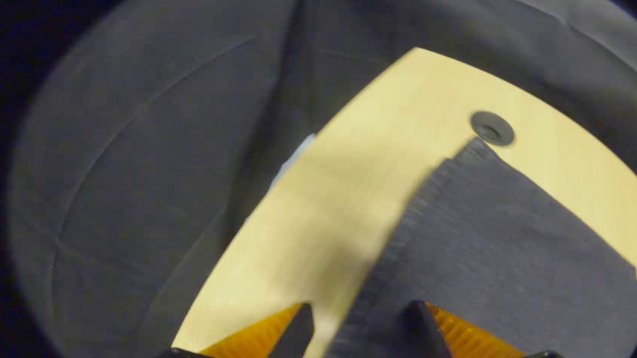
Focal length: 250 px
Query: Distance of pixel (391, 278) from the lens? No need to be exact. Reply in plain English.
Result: I'd estimate 147 millimetres.
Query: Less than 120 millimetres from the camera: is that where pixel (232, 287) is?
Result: No.
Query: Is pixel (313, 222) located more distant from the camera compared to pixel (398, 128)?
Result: No.
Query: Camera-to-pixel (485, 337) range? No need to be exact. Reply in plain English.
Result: Close to 71 millimetres.
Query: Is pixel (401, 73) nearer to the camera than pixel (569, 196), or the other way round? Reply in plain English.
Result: Pixel (569, 196) is closest.
